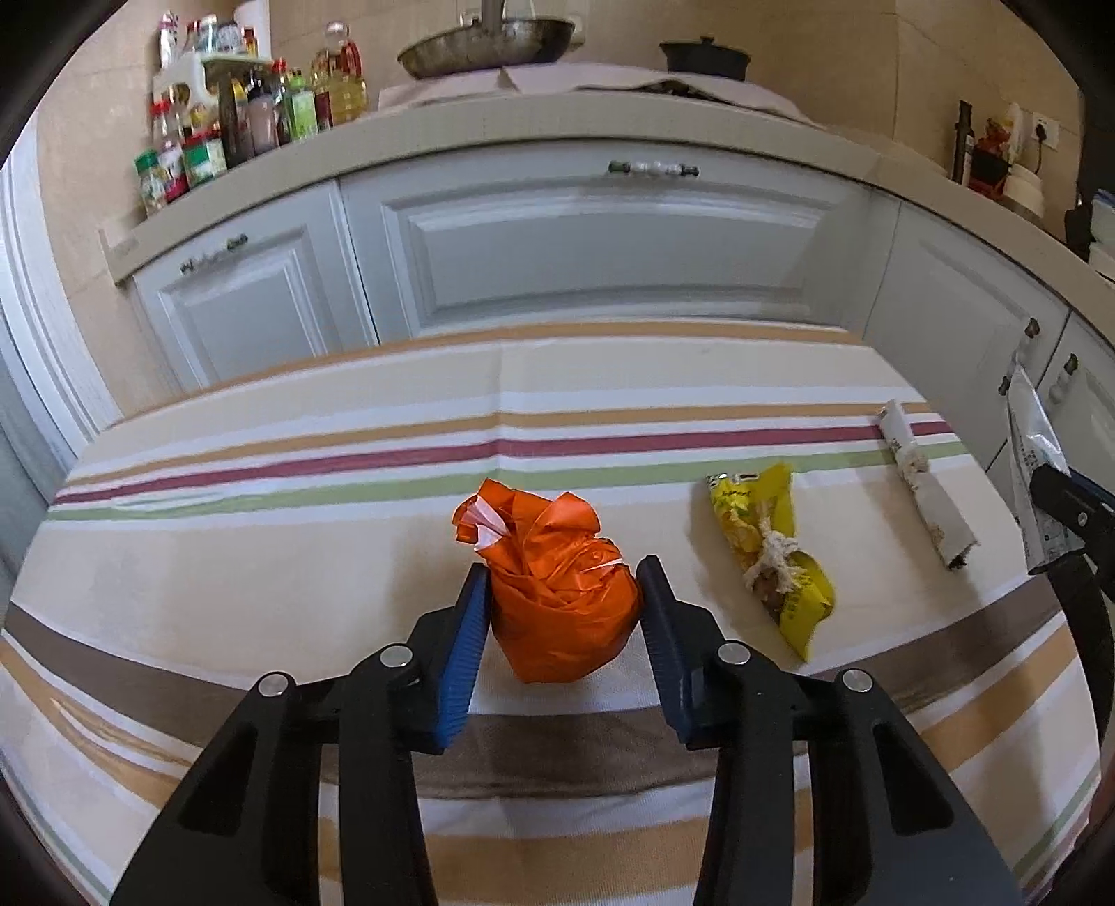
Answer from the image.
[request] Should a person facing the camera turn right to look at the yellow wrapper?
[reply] No
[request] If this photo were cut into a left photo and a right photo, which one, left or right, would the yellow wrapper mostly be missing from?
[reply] Left
